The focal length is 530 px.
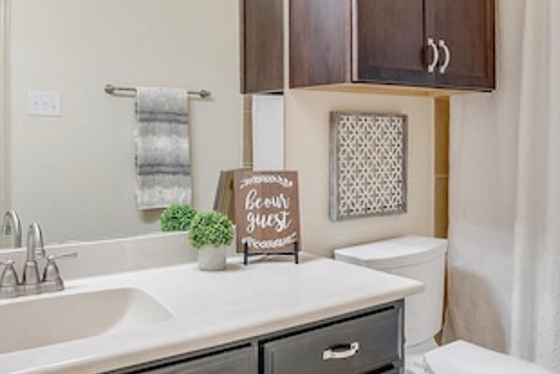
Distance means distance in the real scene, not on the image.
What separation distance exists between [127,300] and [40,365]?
18.3 inches

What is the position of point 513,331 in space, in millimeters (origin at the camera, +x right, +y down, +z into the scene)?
(906, 554, 2183)

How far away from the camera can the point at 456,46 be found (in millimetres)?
1853

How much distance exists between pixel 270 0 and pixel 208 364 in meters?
1.19

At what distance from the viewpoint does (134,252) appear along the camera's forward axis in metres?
1.53

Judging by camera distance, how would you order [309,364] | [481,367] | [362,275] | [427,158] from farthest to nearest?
[427,158] > [481,367] > [362,275] > [309,364]

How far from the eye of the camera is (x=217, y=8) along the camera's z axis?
166 centimetres

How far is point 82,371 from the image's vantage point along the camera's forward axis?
91cm

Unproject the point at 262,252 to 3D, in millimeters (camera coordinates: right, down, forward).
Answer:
(-55, 188, 1604)

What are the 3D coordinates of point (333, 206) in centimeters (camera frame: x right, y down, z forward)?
(19, 7, 194)

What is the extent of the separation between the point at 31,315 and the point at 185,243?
490 mm

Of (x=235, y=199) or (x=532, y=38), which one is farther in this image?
(x=532, y=38)

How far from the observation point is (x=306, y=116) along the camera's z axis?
1.85 metres

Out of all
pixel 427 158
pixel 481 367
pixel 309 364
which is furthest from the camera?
pixel 427 158

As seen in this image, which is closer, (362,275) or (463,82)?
(362,275)

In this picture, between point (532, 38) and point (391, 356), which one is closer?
point (391, 356)

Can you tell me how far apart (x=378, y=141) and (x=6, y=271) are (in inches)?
54.2

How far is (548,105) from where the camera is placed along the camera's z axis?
6.70 feet

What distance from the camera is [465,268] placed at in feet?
7.73

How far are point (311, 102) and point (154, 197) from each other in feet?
2.13

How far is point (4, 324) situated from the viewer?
1201 mm

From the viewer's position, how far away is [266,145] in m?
1.81

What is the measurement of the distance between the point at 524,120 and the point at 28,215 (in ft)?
5.82
